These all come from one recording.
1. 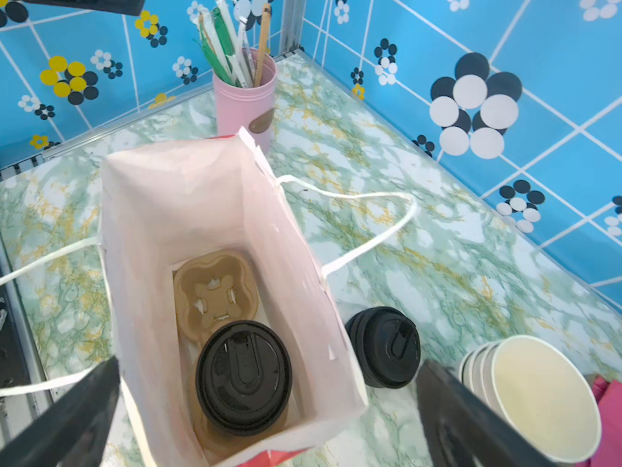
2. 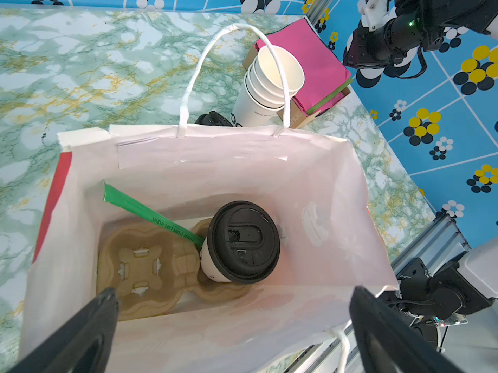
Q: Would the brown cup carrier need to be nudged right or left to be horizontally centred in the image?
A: right
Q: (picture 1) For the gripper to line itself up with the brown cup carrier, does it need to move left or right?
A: left
